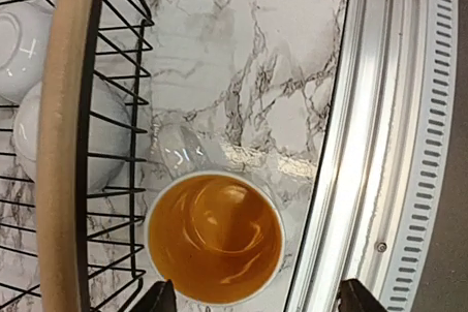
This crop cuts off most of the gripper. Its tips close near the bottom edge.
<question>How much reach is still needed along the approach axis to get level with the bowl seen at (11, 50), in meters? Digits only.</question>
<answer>0.211</answer>
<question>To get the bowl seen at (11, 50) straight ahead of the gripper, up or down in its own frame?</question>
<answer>up</answer>
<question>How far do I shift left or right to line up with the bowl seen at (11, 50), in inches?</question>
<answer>left 9.1</answer>
